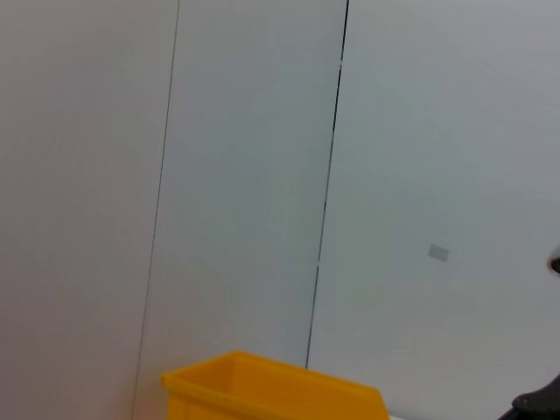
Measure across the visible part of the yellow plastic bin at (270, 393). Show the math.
Physical size ≈ 21.2 cm
Opposite edges: (162, 385), (366, 385)
Size in pixels = 366 - 162 = 204 px
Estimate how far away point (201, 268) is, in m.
0.655
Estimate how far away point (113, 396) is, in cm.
55.5
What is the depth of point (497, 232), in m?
0.783
